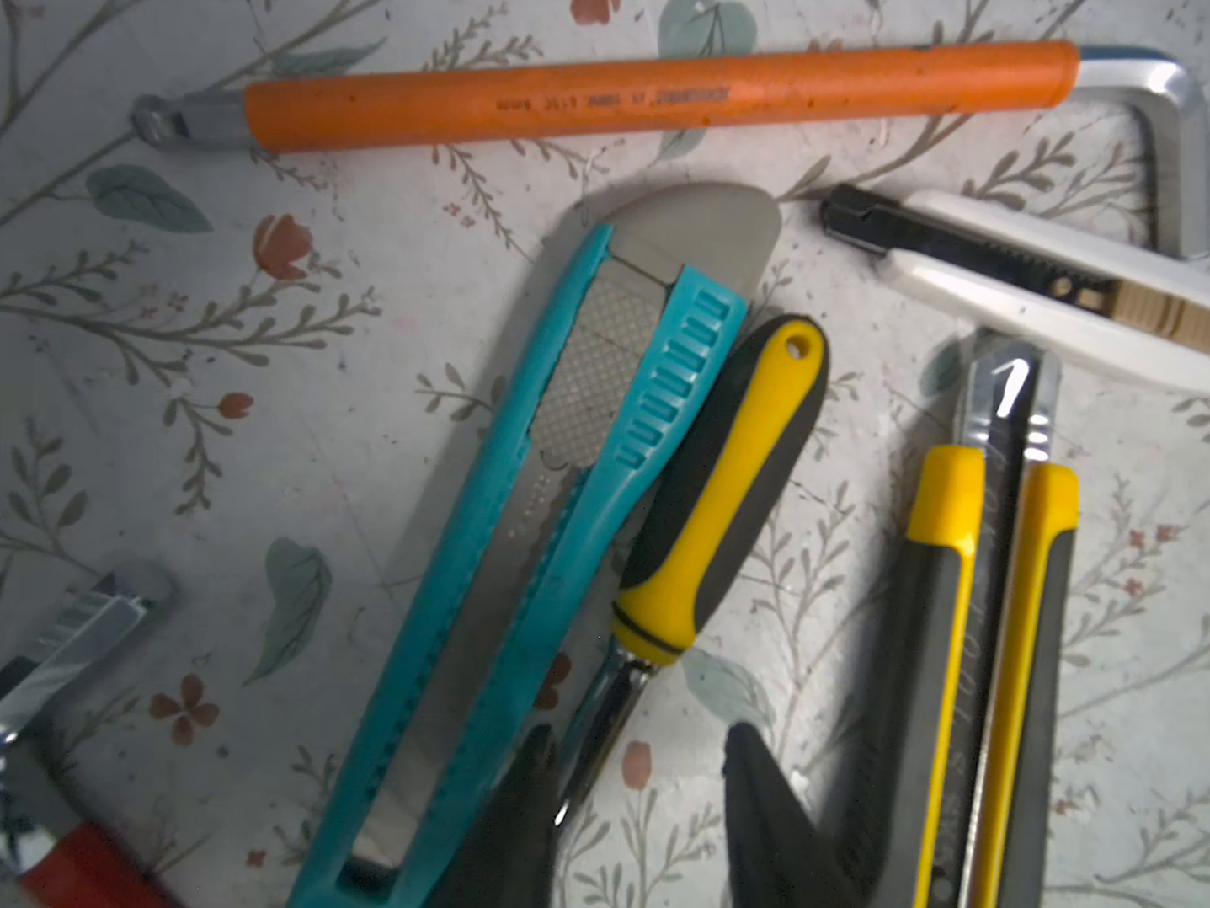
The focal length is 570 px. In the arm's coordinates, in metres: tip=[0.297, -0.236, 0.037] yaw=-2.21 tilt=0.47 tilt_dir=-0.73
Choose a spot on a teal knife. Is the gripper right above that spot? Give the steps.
Teal knife: at (547, 497)
Going straight down, the gripper lands at: (631, 717)
Offset right in the image: about -0.016 m
Offset up in the image: about 0.039 m
Image right, in the arm's axes = (cos(yaw), sin(yaw)) = (cos(-2.21), sin(-2.21)) = (-0.597, -0.803)
Image up, in the arm's axes = (-sin(yaw), cos(yaw)) = (0.803, -0.597)
Move = offset right * image right + offset up * image up = -0.016 * (-0.597, -0.803) + 0.039 * (0.803, -0.597) = (0.041, -0.010) m
New position = tip + move = (0.297, -0.236) + (0.041, -0.010) = (0.338, -0.246) m
Distance to move = sqrt(0.041^2 + (-0.010)^2) = 0.042 m
Lined up (within 0.02 m)? 0.042 >= 0.02, so no
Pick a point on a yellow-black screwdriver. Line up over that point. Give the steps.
Yellow-black screwdriver: at (724, 469)
Going straight down, the gripper lands at: (631, 717)
Offset right in the image: about 0.017 m
Offset up in the image: about 0.045 m
Image right, in the arm's axes = (cos(yaw), sin(yaw)) = (cos(-2.21), sin(-2.21)) = (-0.597, -0.803)
Image up, in the arm's axes = (-sin(yaw), cos(yaw)) = (0.803, -0.597)
Move = offset right * image right + offset up * image up = 0.017 * (-0.597, -0.803) + 0.045 * (0.803, -0.597) = (0.026, -0.041) m
New position = tip + move = (0.297, -0.236) + (0.026, -0.041) = (0.323, -0.277) m
Distance to move = sqrt(0.026^2 + (-0.041)^2) = 0.049 m
Already lined up (within 0.02 m)? 0.049 >= 0.02, so no
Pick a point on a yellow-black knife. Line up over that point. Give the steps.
Yellow-black knife: at (977, 627)
Going straight down, the gripper lands at: (631, 717)
Offset right in the image: about 0.069 m
Offset up in the image: about 0.015 m
Image right, in the arm's axes = (cos(yaw), sin(yaw)) = (cos(-2.21), sin(-2.21)) = (-0.597, -0.803)
Image up, in the arm's axes = (-sin(yaw), cos(yaw)) = (0.803, -0.597)
Move = offset right * image right + offset up * image up = 0.069 * (-0.597, -0.803) + 0.015 * (0.803, -0.597) = (-0.029, -0.064) m
New position = tip + move = (0.297, -0.236) + (-0.029, -0.064) = (0.268, -0.300) m
Distance to move = sqrt((-0.029)^2 + (-0.064)^2) = 0.070 m
Already lined up (within 0.02 m)? 0.070 >= 0.02, so no
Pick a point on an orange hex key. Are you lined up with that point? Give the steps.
Orange hex key: at (652, 98)
Going straight down, the gripper lands at: (631, 717)
Offset right in the image: about 0.005 m
Offset up in the image: about 0.109 m
Image right, in the arm's axes = (cos(yaw), sin(yaw)) = (cos(-2.21), sin(-2.21)) = (-0.597, -0.803)
Image up, in the arm's axes = (-sin(yaw), cos(yaw)) = (0.803, -0.597)
Move = offset right * image right + offset up * image up = 0.005 * (-0.597, -0.803) + 0.109 * (0.803, -0.597) = (0.085, -0.069) m
New position = tip + move = (0.297, -0.236) + (0.085, -0.069) = (0.382, -0.305) m
Distance to move = sqrt(0.085^2 + (-0.069)^2) = 0.109 m
Lined up (within 0.02 m)? 0.109 >= 0.02, so no
